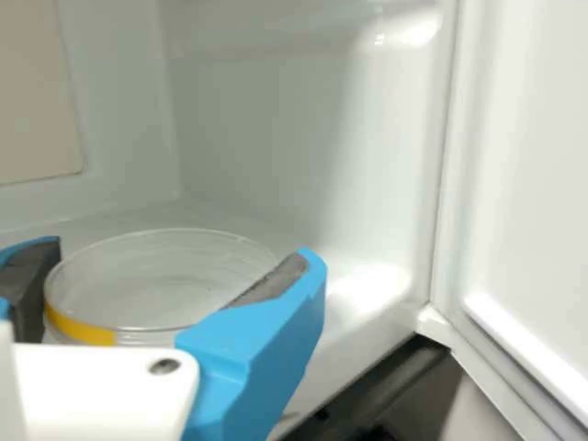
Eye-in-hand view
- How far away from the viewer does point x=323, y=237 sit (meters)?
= 0.276
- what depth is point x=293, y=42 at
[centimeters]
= 25.4
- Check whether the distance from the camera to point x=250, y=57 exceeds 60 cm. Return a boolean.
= False
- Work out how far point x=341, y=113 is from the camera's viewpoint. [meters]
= 0.239
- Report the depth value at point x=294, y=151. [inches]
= 10.9
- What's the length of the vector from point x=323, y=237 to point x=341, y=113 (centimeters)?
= 8.2
